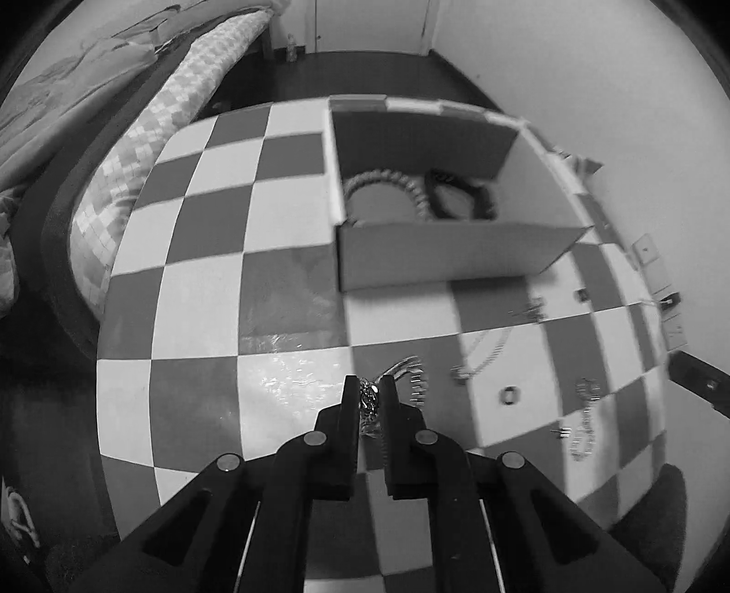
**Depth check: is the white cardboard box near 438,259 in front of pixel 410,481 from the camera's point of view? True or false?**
False

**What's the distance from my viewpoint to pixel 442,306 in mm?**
194 millimetres

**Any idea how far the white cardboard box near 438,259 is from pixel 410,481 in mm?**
134 millimetres

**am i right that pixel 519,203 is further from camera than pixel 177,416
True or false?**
True

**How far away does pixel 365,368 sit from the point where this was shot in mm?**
172 millimetres

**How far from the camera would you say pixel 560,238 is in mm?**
160 millimetres

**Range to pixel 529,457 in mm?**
150 millimetres

